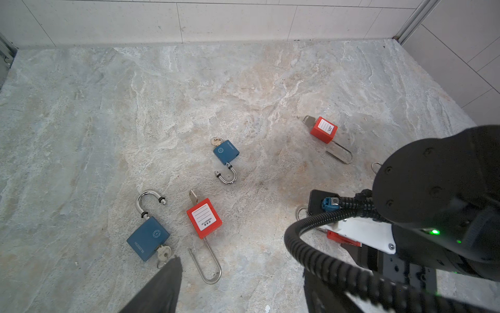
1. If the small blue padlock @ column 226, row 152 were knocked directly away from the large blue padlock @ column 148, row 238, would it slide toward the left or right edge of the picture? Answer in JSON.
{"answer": "right"}
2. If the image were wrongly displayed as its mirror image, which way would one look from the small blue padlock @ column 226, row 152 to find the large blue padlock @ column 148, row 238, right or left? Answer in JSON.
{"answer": "right"}
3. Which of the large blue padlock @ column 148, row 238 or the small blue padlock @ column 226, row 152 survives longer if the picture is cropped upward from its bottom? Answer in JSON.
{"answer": "the small blue padlock"}
